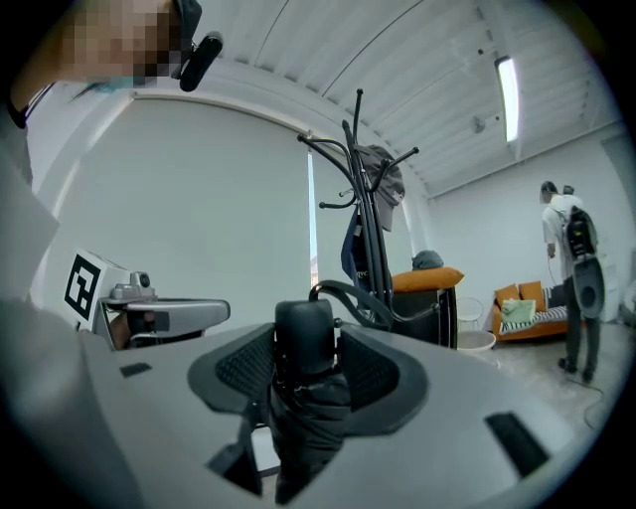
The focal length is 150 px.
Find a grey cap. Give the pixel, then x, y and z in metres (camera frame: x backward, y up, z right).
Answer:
(393, 186), at (-0.398, 0.202, 0.241)

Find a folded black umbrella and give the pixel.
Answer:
(306, 398)

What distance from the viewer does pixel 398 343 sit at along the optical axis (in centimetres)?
6.1

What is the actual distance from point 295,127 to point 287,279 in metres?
1.375

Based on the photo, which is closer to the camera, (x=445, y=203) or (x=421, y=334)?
(x=421, y=334)

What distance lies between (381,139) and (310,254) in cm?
187.0

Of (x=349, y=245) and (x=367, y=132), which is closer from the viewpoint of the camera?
(x=349, y=245)

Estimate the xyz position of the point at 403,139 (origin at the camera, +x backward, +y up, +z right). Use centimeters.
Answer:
(-155.8, 154.3, 123.7)

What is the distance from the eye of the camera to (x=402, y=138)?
1.547m

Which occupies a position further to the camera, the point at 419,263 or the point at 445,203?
the point at 445,203

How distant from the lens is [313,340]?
0.289 ft

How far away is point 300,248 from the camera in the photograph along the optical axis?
3.220ft

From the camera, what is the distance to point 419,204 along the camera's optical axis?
221.7 centimetres

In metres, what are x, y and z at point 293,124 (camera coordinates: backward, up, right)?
(-1.150, 1.209, -0.178)

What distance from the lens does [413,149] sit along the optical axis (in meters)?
0.360

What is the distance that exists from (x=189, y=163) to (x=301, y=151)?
2.955ft

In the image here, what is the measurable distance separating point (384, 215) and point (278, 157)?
1.014 meters

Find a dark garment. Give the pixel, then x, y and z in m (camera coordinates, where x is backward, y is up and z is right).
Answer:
[352,249], at (-0.387, 0.012, 0.104)

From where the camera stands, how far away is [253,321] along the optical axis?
732 mm

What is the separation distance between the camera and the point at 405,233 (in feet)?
6.393
